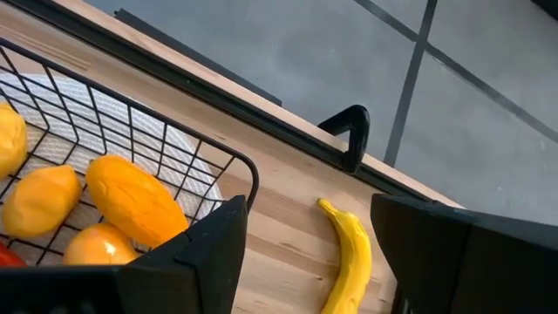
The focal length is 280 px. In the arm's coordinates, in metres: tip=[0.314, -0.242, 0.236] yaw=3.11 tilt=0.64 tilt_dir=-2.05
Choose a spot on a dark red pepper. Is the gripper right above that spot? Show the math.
Dark red pepper: pixel (10, 260)
Where the gripper would land: (228, 213)
Error right in the image ≈ -0.186 m
Error up in the image ≈ -0.041 m
Image right, in the arm's axes = (cos(yaw), sin(yaw)) = (cos(3.11), sin(3.11)) = (-1.000, 0.032)
Image up, in the arm's axes = (-sin(yaw), cos(yaw)) = (-0.032, -1.000)
Move = error right · image right + error up · image up = -0.186 · (-1.000, 0.032) + (-0.041) · (-0.032, -1.000) = (0.187, 0.035) m
New position = tip + move = (0.314, -0.242) + (0.187, 0.035) = (0.501, -0.207) m
Length of the move = √(0.187² + 0.035²) = 0.190 m
Lined up (within 0.02 m)? 0.190 ≥ 0.02, so no
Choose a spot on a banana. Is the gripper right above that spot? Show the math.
Banana: pixel (350, 288)
Where the gripper would land: (228, 213)
Error right in the image ≈ 0.148 m
Error up in the image ≈ -0.090 m
Image right, in the arm's axes = (cos(yaw), sin(yaw)) = (cos(3.11), sin(3.11)) = (-1.000, 0.032)
Image up, in the arm's axes = (-sin(yaw), cos(yaw)) = (-0.032, -1.000)
Move = error right · image right + error up · image up = 0.148 · (-1.000, 0.032) + (-0.090) · (-0.032, -1.000) = (-0.145, 0.095) m
New position = tip + move = (0.314, -0.242) + (-0.145, 0.095) = (0.169, -0.147) m
Length of the move = √((-0.145)² + 0.095²) = 0.173 m
Lined up (within 0.02 m)? 0.173 ≥ 0.02, so no
